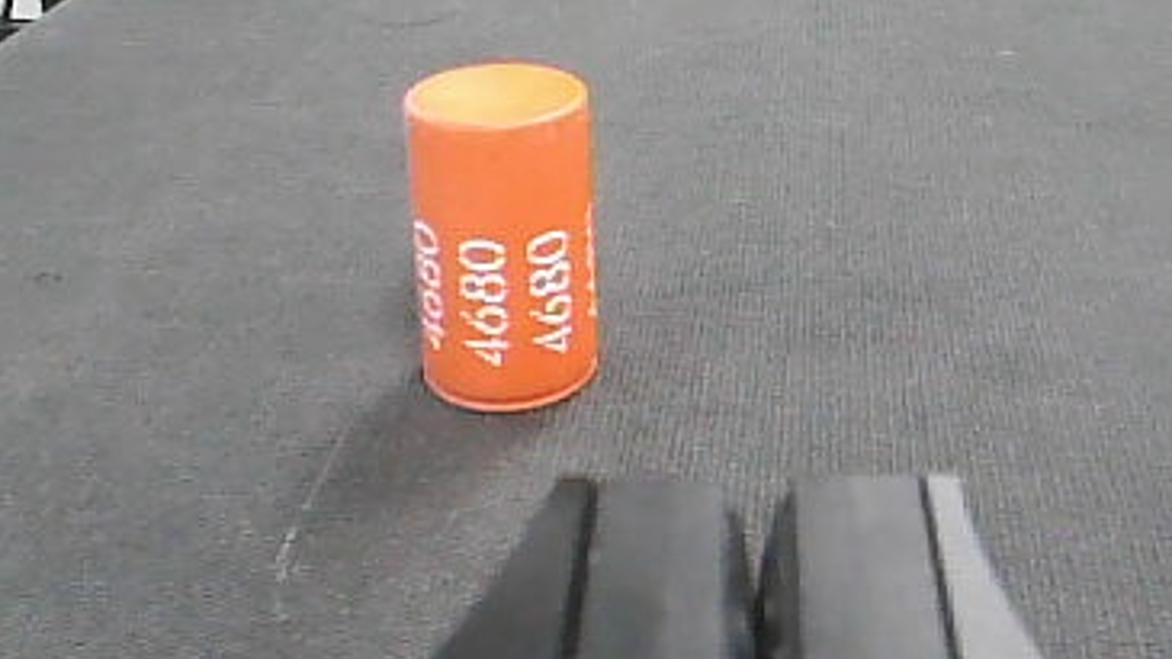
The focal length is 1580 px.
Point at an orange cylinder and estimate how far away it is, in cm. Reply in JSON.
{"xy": [499, 239], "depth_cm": 38.4}
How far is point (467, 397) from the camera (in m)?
0.40
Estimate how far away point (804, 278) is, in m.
0.47
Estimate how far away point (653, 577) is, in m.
0.10
